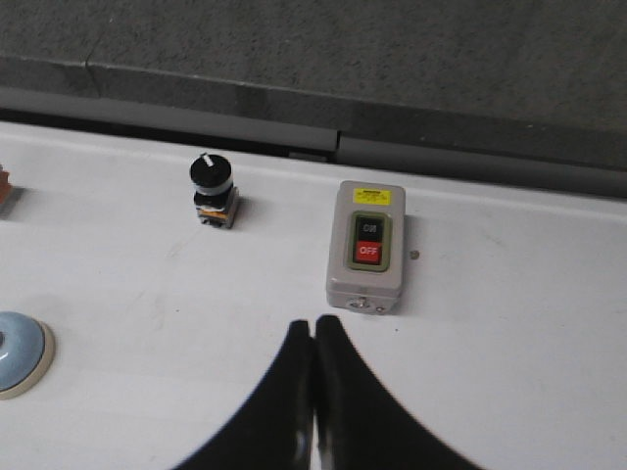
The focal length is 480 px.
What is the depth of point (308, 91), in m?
0.41
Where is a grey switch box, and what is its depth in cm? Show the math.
Position in the image: (364, 274)
Edge pixels: (361, 312), (374, 183)
Span in the image = sqrt((374 - 361)**2 + (312 - 183)**2) = 130 px
Physical span ~ 10.9 cm
Depth = focal length * physical span / span in the image = 480 * 10.9 / 130 = 40.2 cm
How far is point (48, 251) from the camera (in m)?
0.43
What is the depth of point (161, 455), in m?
0.34
